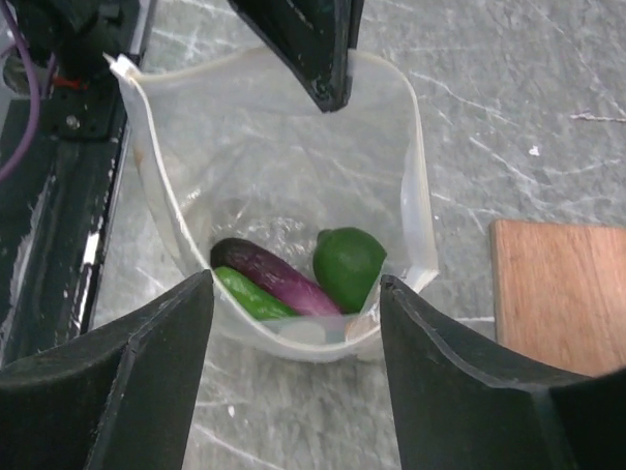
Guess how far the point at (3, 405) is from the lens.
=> 49 millimeters
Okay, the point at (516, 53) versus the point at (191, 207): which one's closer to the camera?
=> The point at (191, 207)
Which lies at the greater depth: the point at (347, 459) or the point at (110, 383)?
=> The point at (347, 459)
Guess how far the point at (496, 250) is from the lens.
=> 427 millimeters
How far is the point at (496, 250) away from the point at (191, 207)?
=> 299 millimeters
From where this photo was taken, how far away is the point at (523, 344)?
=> 397 millimeters
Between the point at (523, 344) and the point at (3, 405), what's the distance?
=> 418 millimeters
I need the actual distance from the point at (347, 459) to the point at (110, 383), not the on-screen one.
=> 347 millimeters
